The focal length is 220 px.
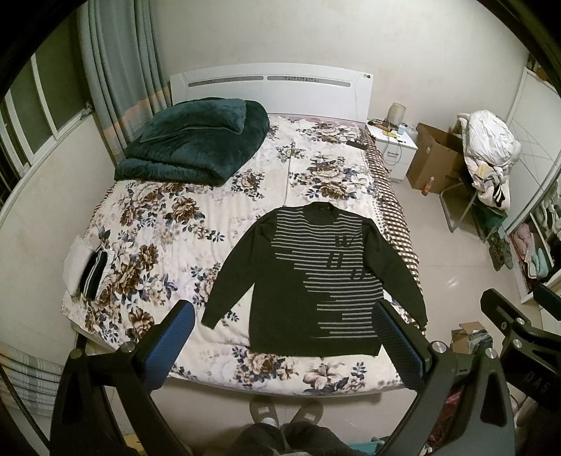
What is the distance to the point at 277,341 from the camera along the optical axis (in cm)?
61.4

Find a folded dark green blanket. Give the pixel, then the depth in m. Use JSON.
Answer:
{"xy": [193, 140], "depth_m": 0.985}

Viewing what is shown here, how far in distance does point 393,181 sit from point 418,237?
62.1cm

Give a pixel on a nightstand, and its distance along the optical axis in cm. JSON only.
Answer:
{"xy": [393, 144], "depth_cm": 144.6}

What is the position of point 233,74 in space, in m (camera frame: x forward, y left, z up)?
(1.346, 0.414, 1.322)

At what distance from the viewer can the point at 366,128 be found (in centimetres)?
154.0

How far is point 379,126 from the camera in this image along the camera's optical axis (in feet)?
5.080

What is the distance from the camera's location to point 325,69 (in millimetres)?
1289

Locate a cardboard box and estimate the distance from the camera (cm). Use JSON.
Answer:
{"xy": [435, 161], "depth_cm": 145.4}

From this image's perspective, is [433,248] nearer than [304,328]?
No

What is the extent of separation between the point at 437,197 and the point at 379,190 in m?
1.259

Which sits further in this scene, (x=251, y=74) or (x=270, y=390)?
(x=251, y=74)

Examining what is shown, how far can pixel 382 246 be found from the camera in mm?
793

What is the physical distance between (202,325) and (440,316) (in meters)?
1.423

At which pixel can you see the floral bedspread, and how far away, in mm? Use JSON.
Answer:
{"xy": [168, 228], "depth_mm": 843}

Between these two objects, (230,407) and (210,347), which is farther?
(230,407)

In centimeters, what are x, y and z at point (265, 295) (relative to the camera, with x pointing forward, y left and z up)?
(69.6, 6.0, -19.8)

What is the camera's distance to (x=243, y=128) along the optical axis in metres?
1.154

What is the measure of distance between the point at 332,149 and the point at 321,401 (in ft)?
4.670

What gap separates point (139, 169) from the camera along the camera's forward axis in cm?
97.8

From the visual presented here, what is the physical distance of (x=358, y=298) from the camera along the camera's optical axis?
683mm
